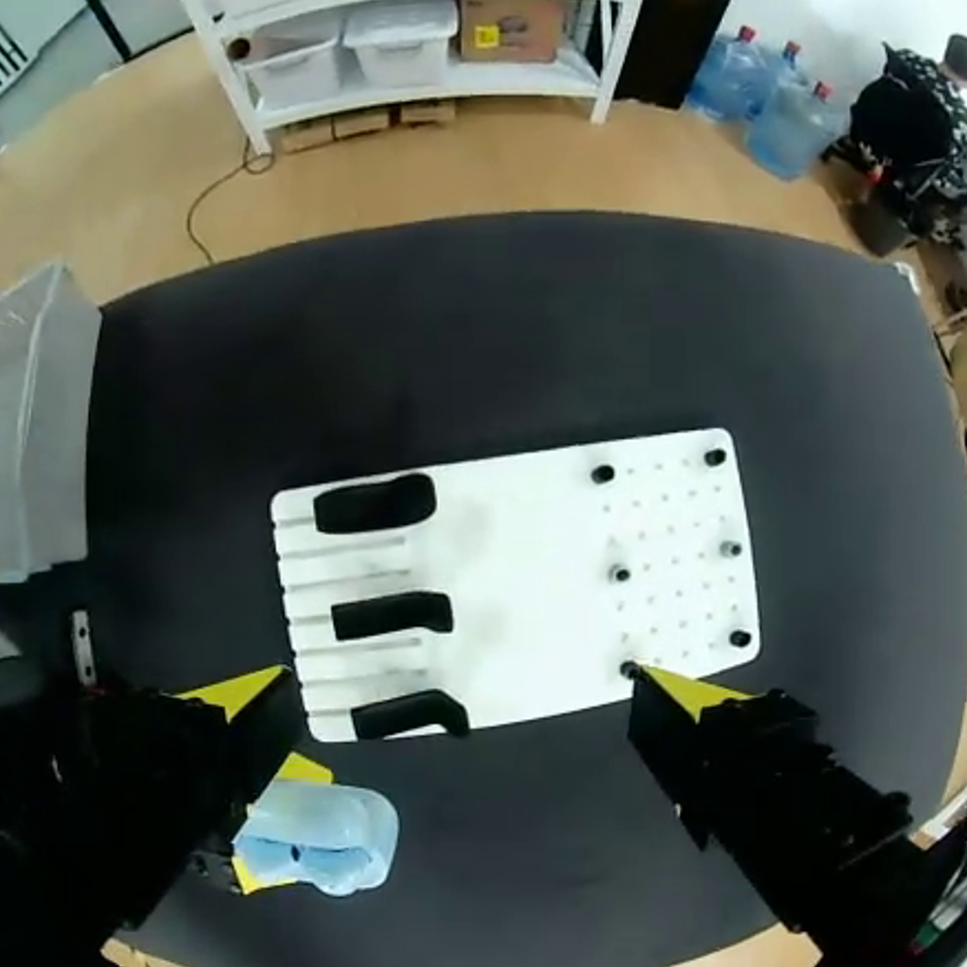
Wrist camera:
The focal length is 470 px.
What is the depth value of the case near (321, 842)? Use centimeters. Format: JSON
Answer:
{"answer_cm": 8.8}
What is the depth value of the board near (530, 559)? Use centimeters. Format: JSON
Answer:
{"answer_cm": 26.8}
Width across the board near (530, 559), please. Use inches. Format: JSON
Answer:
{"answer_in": 6.2}
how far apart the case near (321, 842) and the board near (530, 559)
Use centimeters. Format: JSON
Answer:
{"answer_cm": 19.9}
